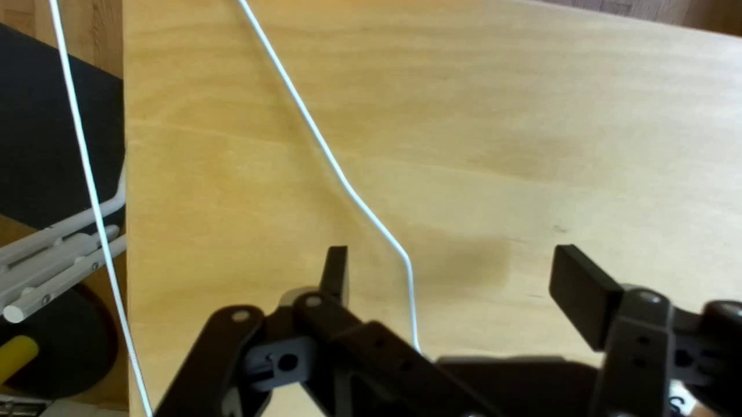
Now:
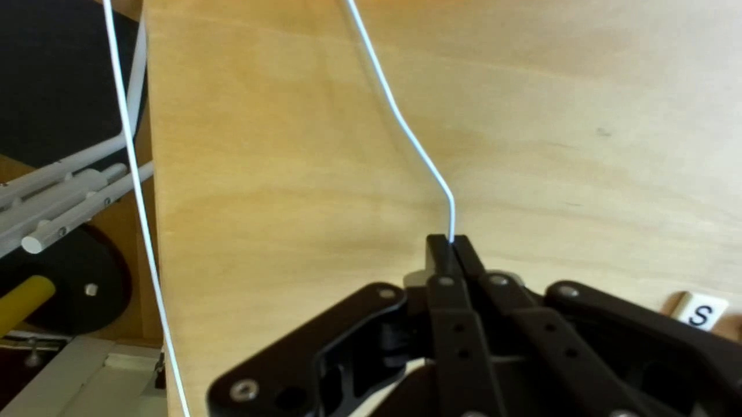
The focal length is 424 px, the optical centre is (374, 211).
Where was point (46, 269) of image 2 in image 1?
[31, 328]
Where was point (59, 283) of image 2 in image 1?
[43, 344]
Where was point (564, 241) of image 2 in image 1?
[531, 332]
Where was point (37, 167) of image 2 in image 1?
[34, 230]
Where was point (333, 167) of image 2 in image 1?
[301, 260]
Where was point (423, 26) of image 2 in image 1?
[384, 135]
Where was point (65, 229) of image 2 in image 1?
[49, 296]
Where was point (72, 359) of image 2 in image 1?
out of view
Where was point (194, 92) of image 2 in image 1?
[168, 192]
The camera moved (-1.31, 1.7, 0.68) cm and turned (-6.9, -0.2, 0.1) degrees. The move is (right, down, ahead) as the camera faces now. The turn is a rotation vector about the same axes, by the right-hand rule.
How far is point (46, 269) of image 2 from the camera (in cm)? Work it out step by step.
Same point in image 1: (31, 328)
Lens distortion: small
Corrected for the turn = (31, 328) rotated by (6.9, 0.2, -0.1) degrees = (42, 275)
Shift in y = 275 − 269 = 6 px, too small to triangulate
Depth ≈ 102.3 cm
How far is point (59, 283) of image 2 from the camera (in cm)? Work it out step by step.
Same point in image 1: (43, 344)
Lens distortion: small
Corrected for the turn = (43, 344) rotated by (6.9, 0.2, -0.1) degrees = (55, 290)
Shift in y = 290 − 283 = 7 px, too small to triangulate
Depth ≈ 104.2 cm
